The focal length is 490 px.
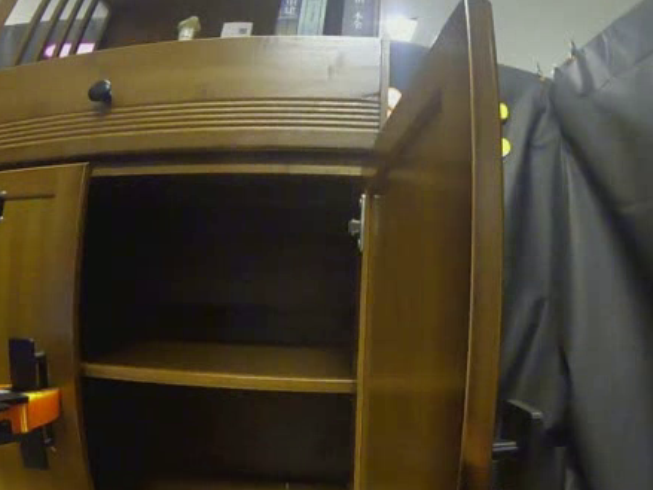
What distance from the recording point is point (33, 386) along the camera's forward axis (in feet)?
1.243

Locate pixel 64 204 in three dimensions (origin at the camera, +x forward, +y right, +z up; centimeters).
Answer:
(42.9, -26.4, 5.3)

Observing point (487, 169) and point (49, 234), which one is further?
point (49, 234)

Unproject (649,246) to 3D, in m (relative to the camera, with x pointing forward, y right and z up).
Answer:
(0.793, 0.635, 0.016)

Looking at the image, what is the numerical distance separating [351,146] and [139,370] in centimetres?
30.9

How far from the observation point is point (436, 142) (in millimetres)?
205

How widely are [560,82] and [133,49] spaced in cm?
120.5

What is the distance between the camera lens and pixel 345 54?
0.453 m

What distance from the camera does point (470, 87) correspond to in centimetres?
16.0

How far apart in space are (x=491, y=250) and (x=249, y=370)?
0.359 metres

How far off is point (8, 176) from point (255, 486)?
0.671m

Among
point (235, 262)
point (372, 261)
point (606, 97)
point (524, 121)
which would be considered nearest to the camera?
point (372, 261)

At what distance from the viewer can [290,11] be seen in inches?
24.47

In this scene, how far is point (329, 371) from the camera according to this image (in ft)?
1.527

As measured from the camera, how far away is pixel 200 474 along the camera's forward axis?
747 mm

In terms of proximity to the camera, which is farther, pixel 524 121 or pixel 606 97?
pixel 524 121

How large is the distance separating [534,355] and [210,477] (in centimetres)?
82.7

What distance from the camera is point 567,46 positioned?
4.670ft

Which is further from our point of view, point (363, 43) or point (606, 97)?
point (606, 97)

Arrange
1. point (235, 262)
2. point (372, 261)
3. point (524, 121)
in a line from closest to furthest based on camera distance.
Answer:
point (372, 261)
point (235, 262)
point (524, 121)

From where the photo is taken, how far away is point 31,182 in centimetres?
43.2

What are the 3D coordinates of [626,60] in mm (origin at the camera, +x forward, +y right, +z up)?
(894, 685, 529)

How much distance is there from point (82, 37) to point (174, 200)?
55.6cm
